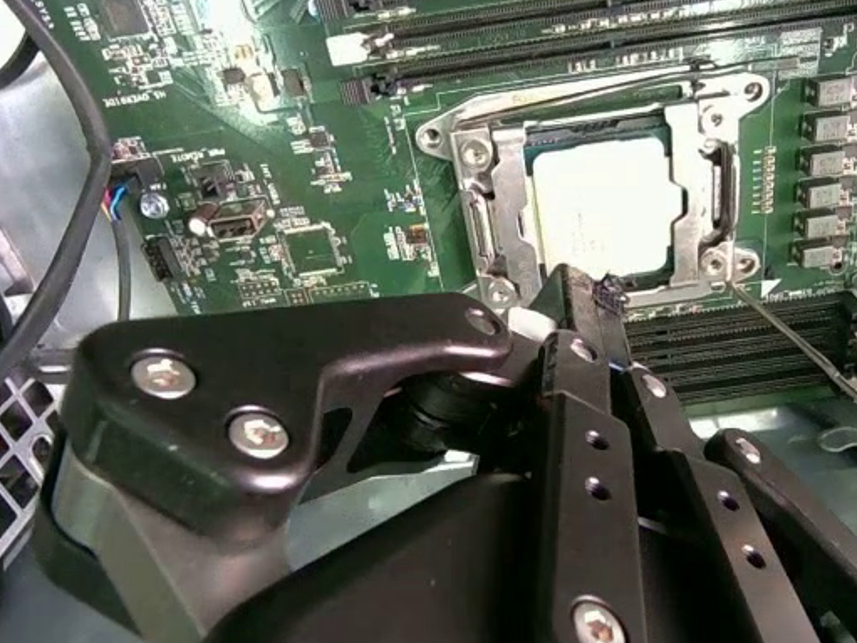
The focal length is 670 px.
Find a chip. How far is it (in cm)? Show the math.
Position in the image: (123, 19)
Endpoints: (99, 20), (141, 8)
Size in the image = √((141 − 99)² + (20 − 8)²) = 44 px
True size ≈ 1.2 cm
Depth = focal length × true size ÷ size in the image = 670 × 1.2 ÷ 44 = 18.3 cm
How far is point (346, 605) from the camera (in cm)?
6.2
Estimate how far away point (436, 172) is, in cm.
20.0
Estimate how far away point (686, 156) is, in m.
0.193
